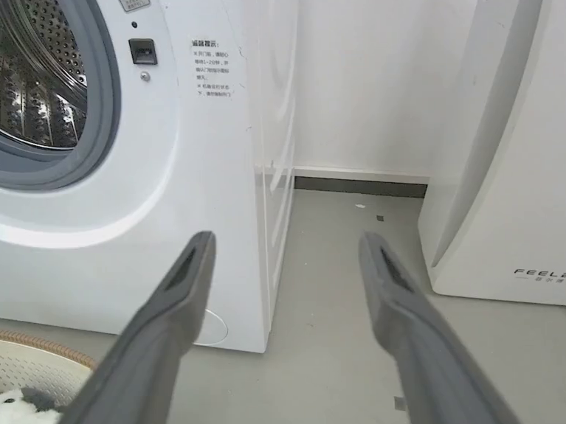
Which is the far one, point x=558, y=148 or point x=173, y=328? point x=558, y=148
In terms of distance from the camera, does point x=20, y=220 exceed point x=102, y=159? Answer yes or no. yes
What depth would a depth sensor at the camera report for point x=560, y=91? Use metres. 0.424 m
